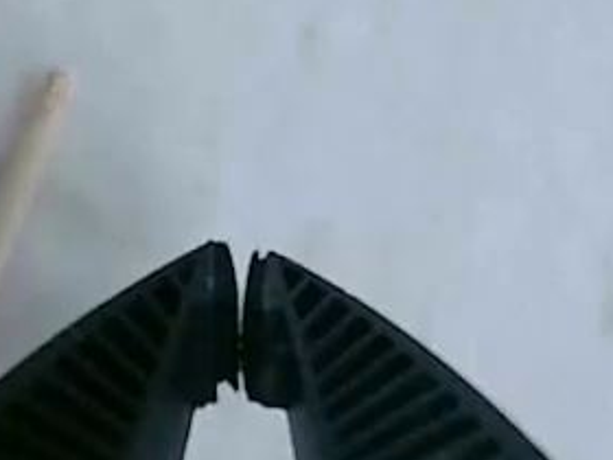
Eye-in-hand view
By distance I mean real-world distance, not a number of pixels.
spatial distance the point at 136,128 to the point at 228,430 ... 5.2 cm.
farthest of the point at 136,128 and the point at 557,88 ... The point at 557,88.
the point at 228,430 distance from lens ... 16.6 cm.
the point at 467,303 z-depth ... 18.4 cm.
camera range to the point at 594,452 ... 19.5 cm.
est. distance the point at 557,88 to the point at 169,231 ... 8.1 cm.
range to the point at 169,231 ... 16.2 cm.
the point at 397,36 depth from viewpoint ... 17.7 cm.
